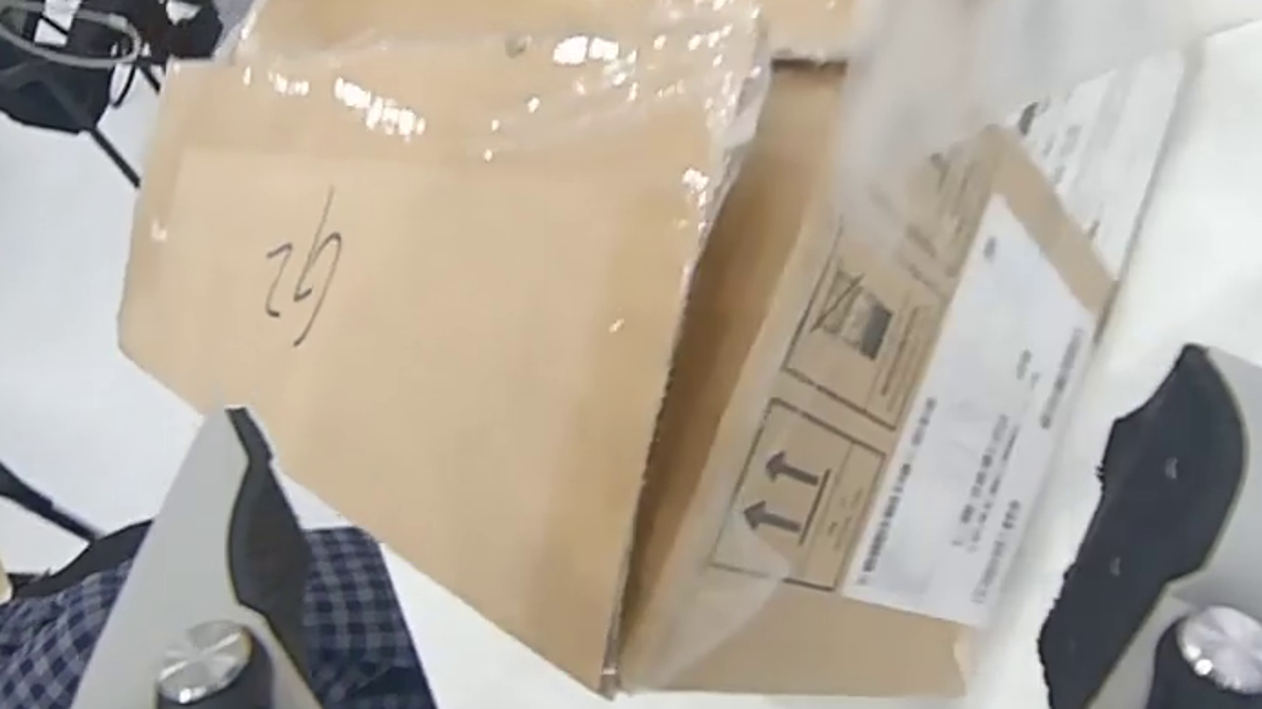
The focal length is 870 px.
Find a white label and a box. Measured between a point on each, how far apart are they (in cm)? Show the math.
White label: pixel (1013, 354), depth ~ 22.9 cm
Box: pixel (697, 447), depth ~ 15.6 cm
Gap across the image ~ 8.5 cm
Depth gap = 22.9 - 15.6 = 7.3 cm
Straight-line distance = sqrt(gap across the image**2 + depth gap**2) = sqrt(8.5**2 + 7.3**2) = 11.2 cm
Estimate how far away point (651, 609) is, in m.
0.15
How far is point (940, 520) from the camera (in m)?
0.22
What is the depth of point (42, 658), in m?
0.61
